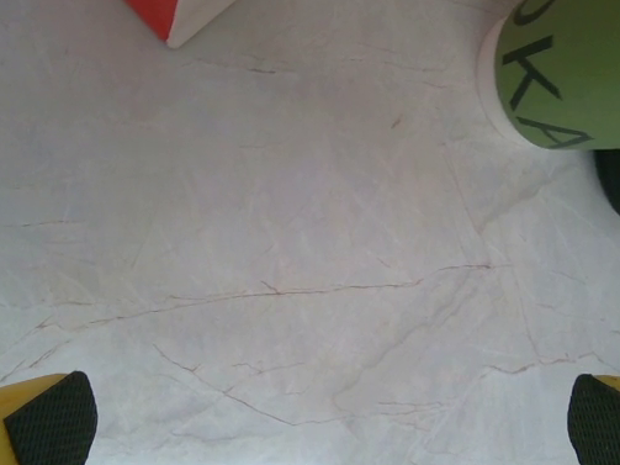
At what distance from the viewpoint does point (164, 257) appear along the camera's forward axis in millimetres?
165

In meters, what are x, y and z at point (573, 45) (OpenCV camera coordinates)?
(0.086, -0.061, 0.151)

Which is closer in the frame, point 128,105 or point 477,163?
point 128,105

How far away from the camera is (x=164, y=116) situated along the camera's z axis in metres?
0.162

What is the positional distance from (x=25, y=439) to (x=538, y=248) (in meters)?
0.210

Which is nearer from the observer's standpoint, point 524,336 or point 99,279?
point 99,279

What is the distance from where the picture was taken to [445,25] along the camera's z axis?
0.197 meters

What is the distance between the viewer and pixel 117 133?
0.157m

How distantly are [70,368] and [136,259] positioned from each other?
39mm

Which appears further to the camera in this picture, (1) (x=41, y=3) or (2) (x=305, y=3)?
(2) (x=305, y=3)

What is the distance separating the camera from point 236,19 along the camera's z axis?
6.61 inches

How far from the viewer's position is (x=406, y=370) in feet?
0.658

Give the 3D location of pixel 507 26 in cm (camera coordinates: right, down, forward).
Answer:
(7.9, -8.3, 18.8)

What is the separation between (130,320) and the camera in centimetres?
16.2

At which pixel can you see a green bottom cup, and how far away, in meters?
(607, 57), 0.140 meters

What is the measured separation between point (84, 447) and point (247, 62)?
0.128 m

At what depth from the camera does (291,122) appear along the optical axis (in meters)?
0.177

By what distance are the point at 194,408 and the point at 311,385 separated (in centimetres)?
4.4
